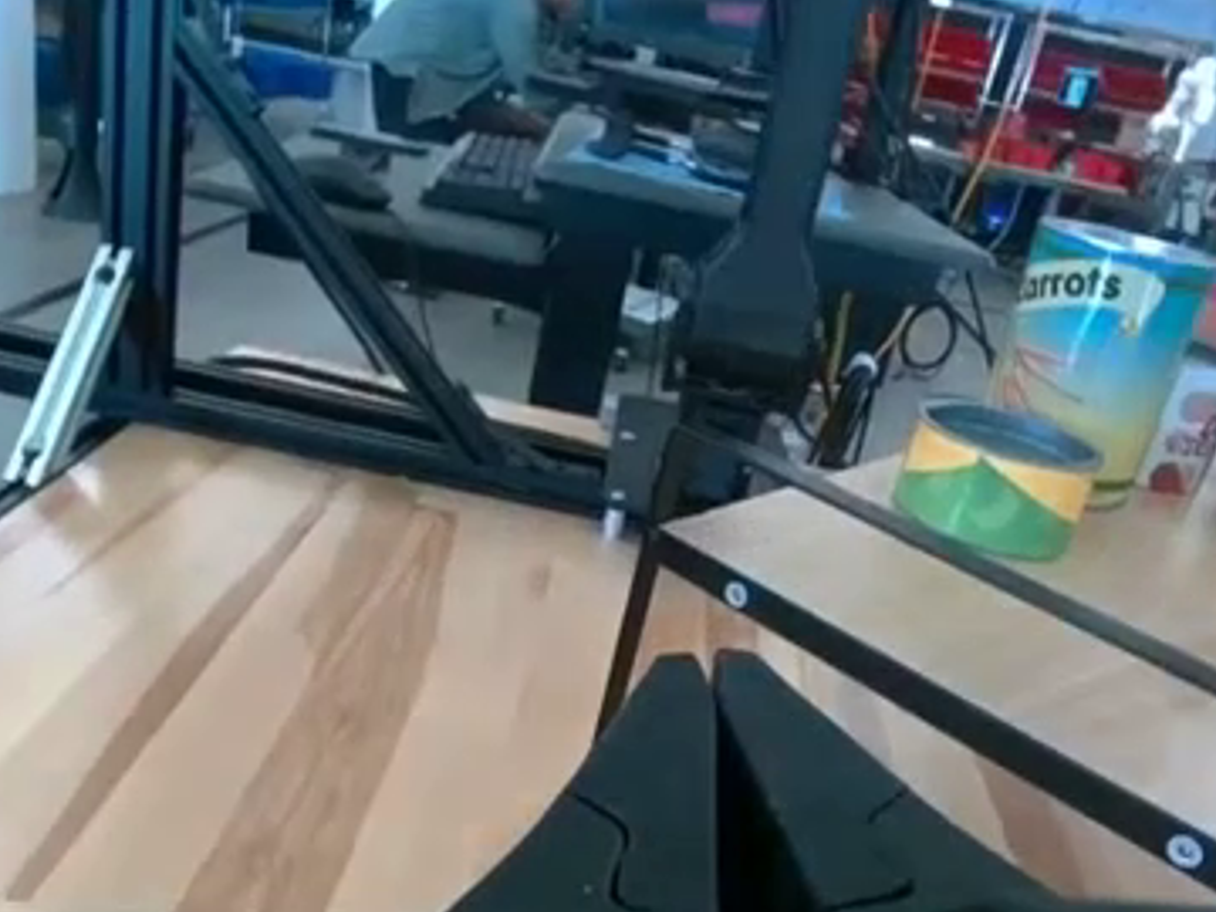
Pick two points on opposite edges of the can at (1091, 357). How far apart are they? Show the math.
Actual size ≈ 6.1 cm
Edge pixels: (1013, 327), (1167, 387)
Apparent size = √((1167 - 1013)² + (387 - 327)²) = 165 px
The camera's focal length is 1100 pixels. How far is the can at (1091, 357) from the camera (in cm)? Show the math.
Distance from the camera = focal length × actual size / apparent size = 1100 × 6.1 / 165 = 40.7 cm
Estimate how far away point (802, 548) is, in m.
0.342
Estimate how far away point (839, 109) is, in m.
0.580
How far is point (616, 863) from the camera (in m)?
0.064
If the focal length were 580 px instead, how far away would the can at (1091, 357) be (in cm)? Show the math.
Distance from the camera = focal length × actual size / apparent size = 580 × 6.1 / 165 = 21.4 cm
